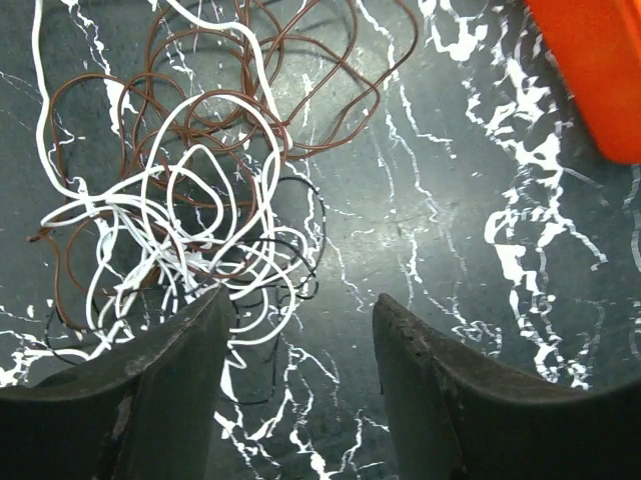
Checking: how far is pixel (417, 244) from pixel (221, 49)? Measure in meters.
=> 0.163
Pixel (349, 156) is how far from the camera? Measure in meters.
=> 0.260
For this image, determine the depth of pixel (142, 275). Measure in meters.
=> 0.249
